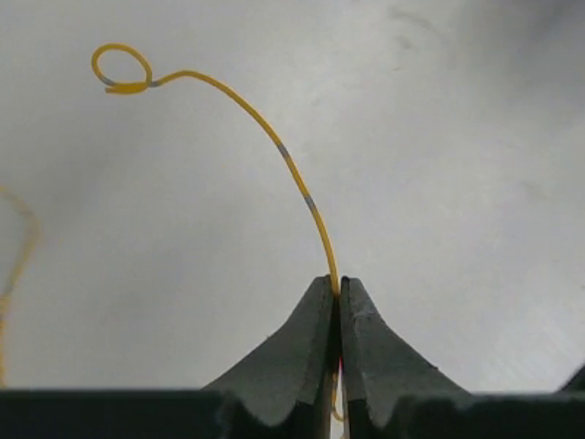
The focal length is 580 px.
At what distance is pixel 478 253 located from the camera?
0.335 meters

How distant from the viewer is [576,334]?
0.358 m

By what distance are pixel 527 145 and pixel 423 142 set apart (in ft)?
0.217

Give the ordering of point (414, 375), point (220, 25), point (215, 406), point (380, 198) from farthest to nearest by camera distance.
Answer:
1. point (380, 198)
2. point (220, 25)
3. point (414, 375)
4. point (215, 406)

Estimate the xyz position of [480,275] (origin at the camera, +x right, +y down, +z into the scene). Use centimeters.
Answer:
(11.3, 3.4, 33.8)

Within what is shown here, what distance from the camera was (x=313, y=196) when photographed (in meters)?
0.312

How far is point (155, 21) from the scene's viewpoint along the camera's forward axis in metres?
0.284

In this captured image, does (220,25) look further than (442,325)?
No

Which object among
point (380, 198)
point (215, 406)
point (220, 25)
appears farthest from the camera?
point (380, 198)

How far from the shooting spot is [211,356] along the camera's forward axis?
1.047 feet

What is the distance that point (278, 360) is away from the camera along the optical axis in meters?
0.090

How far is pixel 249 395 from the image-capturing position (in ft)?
0.247

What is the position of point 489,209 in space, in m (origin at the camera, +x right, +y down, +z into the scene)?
(0.116, -0.005, 0.332)

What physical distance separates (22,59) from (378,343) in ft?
0.817

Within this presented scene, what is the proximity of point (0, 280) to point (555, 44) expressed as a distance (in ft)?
1.063

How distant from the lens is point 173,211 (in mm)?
302

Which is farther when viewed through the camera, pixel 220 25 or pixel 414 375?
pixel 220 25

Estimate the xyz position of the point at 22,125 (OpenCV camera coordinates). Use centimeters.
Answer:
(-12.8, -4.5, 28.3)

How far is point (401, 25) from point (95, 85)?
0.520 feet

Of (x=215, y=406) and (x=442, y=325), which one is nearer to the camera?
(x=215, y=406)

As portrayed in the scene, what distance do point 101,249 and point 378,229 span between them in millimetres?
147

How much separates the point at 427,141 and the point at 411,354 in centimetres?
24.1

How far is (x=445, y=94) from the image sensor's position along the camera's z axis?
31.4cm
